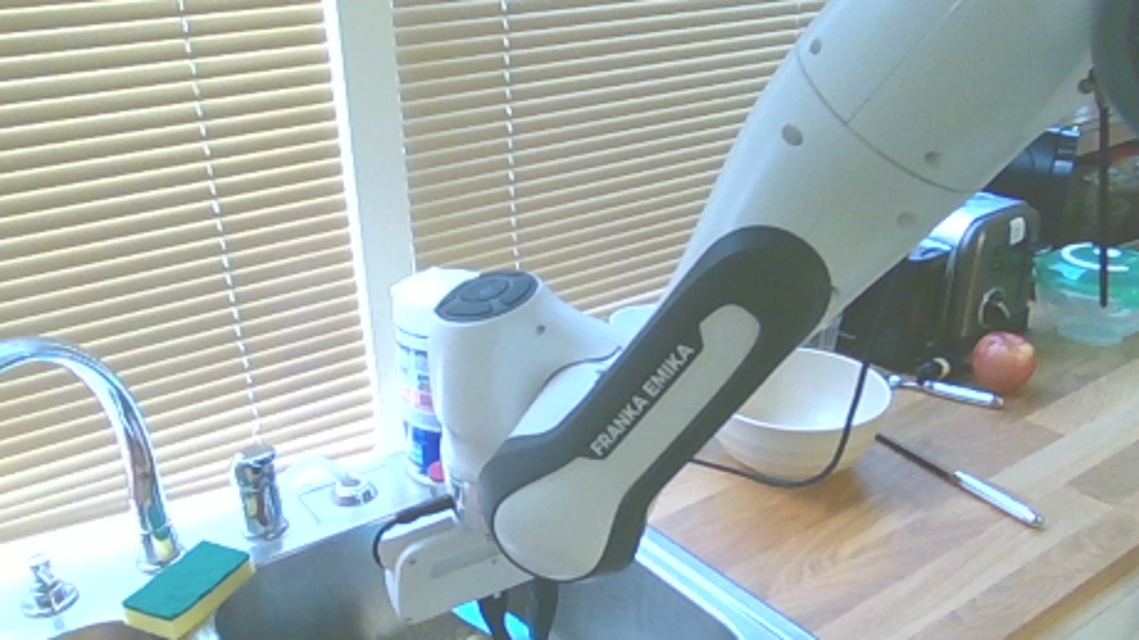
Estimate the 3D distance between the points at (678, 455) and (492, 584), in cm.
28.6
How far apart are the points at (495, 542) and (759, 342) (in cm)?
32.7
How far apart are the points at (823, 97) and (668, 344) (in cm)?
13.2
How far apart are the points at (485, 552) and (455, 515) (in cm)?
4.6
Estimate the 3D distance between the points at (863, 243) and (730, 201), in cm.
6.3
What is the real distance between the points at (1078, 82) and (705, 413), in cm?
21.1
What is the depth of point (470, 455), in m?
0.664
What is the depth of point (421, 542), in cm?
69.8
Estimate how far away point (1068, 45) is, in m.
0.393
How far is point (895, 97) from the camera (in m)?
0.415
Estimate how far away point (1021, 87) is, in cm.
40.2
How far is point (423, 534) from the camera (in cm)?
70.2
